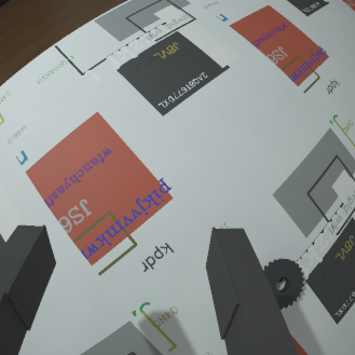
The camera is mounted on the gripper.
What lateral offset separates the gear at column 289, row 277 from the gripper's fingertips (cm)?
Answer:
10.8 cm right.
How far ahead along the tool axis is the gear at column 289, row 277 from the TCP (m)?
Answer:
Approximately 0.031 m.
